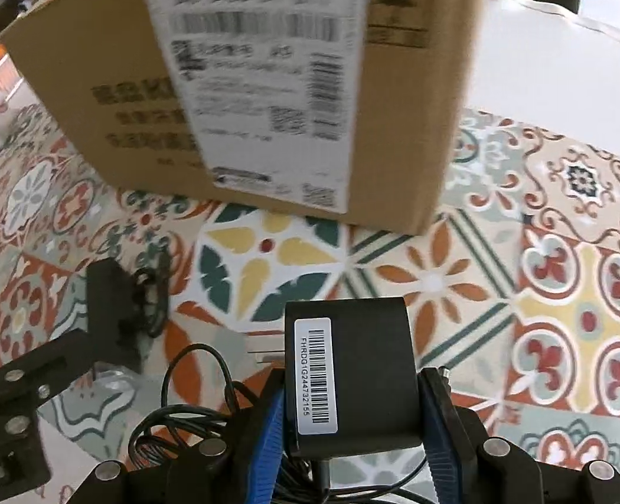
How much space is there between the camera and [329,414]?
3.92 inches

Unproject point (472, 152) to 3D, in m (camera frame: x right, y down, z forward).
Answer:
(0.102, -0.066, 0.212)

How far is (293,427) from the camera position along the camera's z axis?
0.098 m

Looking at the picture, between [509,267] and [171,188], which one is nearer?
[509,267]

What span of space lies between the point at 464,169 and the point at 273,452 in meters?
0.191

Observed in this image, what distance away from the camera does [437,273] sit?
0.178 metres

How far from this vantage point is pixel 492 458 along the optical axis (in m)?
0.061

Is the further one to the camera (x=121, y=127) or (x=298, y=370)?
(x=121, y=127)

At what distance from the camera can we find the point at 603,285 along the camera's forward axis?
0.516 ft

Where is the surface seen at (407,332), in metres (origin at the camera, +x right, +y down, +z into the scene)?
(0.030, 0.025, 0.110)

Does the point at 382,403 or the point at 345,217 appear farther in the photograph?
the point at 345,217

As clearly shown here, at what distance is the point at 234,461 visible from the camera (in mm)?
71

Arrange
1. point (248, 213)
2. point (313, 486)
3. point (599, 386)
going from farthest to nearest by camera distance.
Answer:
point (248, 213)
point (599, 386)
point (313, 486)

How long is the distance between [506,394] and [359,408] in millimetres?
92

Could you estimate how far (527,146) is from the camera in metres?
0.209

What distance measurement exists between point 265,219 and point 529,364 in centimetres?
16.4

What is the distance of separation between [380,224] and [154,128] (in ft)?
0.414

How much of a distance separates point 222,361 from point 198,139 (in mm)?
109

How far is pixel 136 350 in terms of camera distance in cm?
17.4

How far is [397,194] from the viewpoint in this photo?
0.158m

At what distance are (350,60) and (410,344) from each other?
0.091 meters

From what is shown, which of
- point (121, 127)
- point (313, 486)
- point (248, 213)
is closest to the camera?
point (313, 486)

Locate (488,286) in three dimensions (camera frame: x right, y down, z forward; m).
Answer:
(0.091, 0.017, 0.170)
